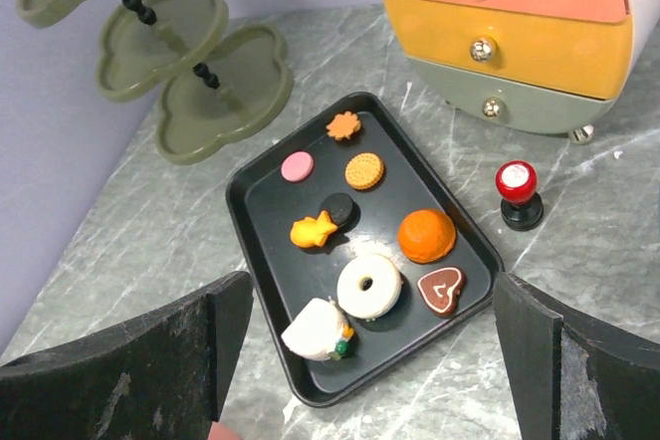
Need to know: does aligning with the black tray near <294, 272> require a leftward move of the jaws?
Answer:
yes
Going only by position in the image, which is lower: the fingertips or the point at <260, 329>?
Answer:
the point at <260, 329>
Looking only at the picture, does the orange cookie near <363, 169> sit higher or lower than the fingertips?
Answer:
higher
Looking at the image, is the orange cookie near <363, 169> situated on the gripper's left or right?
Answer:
left
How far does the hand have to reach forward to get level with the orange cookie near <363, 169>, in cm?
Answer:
31.2
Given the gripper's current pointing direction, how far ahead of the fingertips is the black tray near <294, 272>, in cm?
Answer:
20.8
